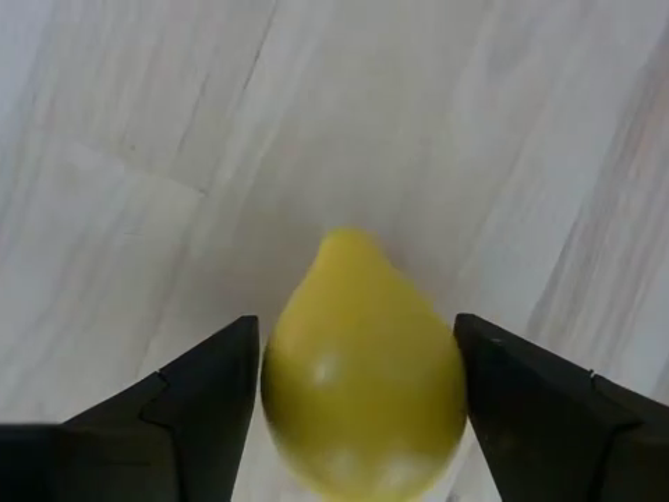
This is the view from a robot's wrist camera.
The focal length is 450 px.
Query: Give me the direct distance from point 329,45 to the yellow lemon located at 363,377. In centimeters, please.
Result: Around 8.3 centimetres.
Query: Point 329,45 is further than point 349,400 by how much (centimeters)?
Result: Point 329,45 is 3.4 centimetres farther back.
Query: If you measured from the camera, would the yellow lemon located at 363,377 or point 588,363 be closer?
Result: The yellow lemon located at 363,377, it seems.
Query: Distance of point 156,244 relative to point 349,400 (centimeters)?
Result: Roughly 6.5 centimetres in a straight line.
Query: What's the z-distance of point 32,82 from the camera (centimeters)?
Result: Depth: 10.3 centimetres.
